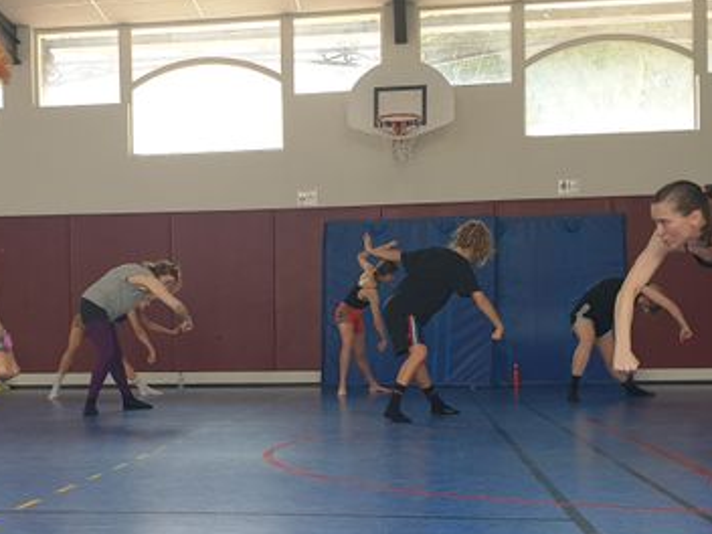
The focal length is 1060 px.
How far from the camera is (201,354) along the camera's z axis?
50.4ft

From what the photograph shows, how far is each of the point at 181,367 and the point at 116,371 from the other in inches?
223

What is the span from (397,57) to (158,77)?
11.4 ft

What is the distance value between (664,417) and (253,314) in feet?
24.1

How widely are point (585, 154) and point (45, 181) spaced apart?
7736 mm

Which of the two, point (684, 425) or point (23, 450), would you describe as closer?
point (23, 450)

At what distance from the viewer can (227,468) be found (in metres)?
5.81

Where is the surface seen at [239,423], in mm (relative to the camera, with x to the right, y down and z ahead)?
(-972, 1313, 8793)

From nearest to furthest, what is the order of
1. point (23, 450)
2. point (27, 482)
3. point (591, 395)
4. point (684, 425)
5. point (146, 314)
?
point (27, 482) → point (23, 450) → point (684, 425) → point (591, 395) → point (146, 314)

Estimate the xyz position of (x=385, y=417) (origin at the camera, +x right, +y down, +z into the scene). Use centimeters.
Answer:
(24, 128, 904)

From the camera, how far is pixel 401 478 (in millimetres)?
5352

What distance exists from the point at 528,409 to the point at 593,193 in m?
5.83

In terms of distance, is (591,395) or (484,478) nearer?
(484,478)

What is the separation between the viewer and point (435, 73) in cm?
1473

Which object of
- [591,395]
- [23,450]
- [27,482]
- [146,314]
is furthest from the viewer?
[146,314]

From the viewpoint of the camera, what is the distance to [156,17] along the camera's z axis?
15310 millimetres

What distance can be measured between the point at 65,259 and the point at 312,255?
366cm

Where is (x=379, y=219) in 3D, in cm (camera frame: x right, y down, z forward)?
(30, -65, 1509)

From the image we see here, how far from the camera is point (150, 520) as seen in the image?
413 centimetres

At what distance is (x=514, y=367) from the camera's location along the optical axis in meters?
13.6

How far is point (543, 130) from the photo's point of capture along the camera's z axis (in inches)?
609

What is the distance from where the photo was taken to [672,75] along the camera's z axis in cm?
1551
